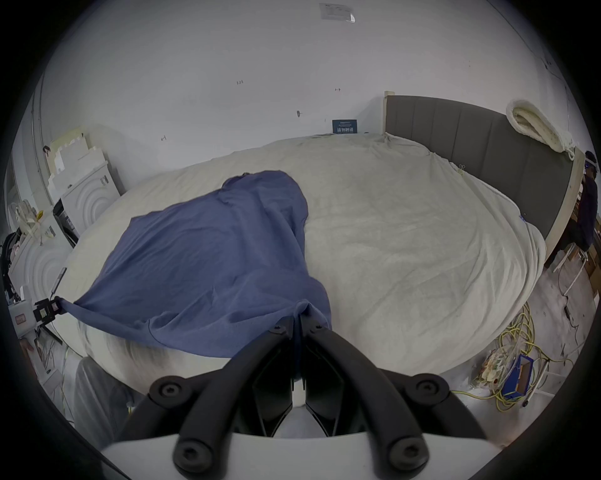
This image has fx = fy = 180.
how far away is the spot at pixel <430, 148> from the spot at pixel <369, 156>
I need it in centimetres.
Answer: 34.2 cm
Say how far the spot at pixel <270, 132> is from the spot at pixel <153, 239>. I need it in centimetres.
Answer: 99.5 cm
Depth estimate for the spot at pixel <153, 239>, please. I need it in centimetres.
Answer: 36.7 cm
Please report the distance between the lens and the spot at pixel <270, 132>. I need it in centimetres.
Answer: 103.3 cm
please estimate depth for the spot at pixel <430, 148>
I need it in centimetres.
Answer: 60.7 cm
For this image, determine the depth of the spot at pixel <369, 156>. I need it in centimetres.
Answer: 62.1 cm
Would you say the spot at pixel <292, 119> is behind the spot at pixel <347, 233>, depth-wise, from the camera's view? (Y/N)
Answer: Y
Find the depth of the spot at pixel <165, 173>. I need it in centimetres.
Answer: 101.4 cm
